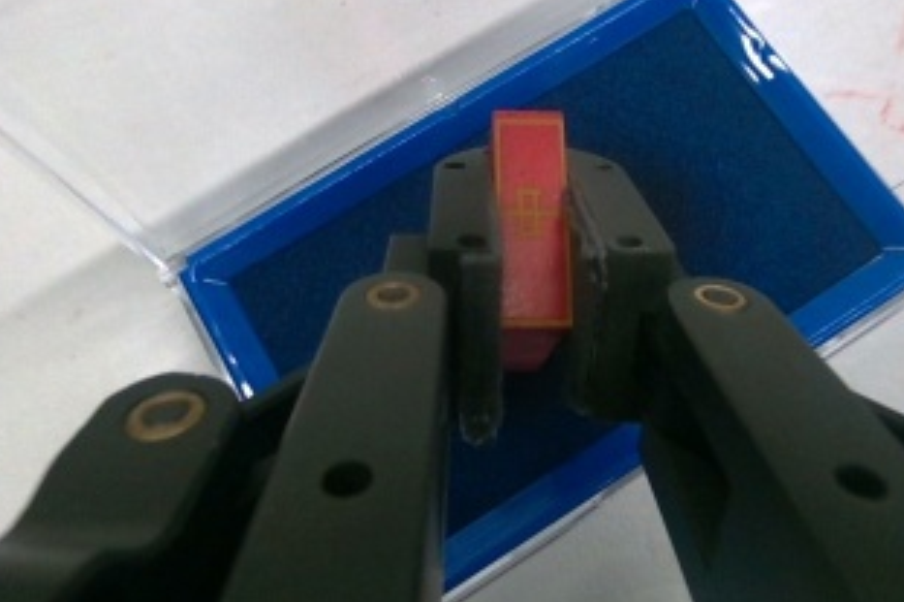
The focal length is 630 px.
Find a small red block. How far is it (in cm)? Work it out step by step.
Position in the image: (533, 228)
Opposite edges: (526, 110), (538, 363)
Span in the image = √((538 − 526)² + (363 − 110)²) = 253 px
Physical span ≈ 4.3 cm
Depth = focal length × physical span / span in the image = 630 × 4.3 / 253 = 10.7 cm
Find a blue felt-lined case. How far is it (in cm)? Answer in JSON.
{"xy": [751, 164], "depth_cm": 13.0}
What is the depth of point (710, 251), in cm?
12.7
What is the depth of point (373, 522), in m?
0.050
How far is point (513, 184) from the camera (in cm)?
10.4
